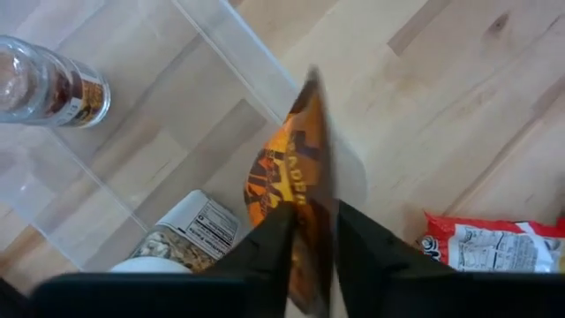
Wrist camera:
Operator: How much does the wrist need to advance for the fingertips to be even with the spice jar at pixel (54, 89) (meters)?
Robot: 0.044
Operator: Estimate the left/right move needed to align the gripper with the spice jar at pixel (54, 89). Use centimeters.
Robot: left 12.2
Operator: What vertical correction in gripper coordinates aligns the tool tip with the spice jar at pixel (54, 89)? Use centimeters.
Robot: up 4.1
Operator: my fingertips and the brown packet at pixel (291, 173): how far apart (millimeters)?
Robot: 19
